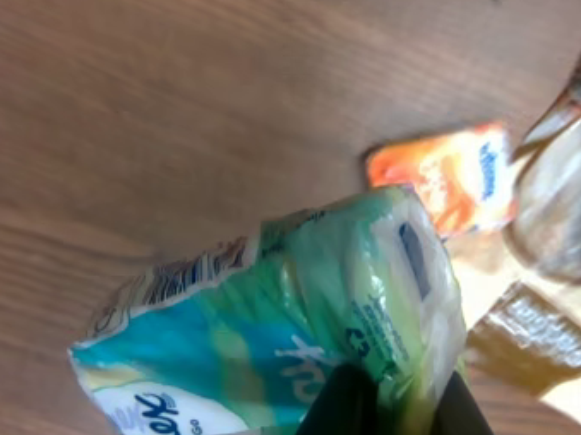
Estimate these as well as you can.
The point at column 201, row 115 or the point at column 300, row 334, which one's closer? point at column 300, row 334
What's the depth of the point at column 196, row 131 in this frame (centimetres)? 32.2
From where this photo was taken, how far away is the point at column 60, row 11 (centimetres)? 31.6
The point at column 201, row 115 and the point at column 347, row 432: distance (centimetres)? 26.8
